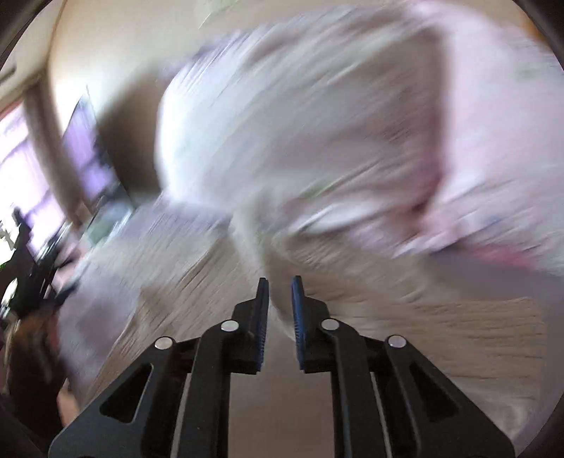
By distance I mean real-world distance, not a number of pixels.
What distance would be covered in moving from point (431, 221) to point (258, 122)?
24.4cm

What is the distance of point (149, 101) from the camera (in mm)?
520

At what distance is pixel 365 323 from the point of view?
19.1 cm

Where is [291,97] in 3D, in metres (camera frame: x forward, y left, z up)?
(0.207, -0.011, 0.146)

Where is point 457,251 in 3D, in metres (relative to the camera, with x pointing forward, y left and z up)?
(0.219, -0.233, -0.028)

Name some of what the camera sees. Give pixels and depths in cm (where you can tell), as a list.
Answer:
- dark stand [25, 275]
- pale white-pink cloth [329, 153]: 22.5 cm
- beige knit [458, 335]

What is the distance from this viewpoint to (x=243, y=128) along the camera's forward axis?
0.24m

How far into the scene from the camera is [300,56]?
7.24 inches

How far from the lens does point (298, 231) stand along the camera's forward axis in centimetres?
29.7

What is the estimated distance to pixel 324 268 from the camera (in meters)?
0.26

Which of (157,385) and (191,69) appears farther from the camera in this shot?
(191,69)

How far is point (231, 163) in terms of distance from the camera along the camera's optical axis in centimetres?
27.3

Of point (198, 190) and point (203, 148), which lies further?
point (198, 190)

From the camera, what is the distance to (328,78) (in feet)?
0.61

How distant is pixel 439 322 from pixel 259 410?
192 mm

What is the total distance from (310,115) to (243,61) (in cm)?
11.9

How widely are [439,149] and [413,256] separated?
137mm

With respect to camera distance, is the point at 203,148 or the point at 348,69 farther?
the point at 203,148
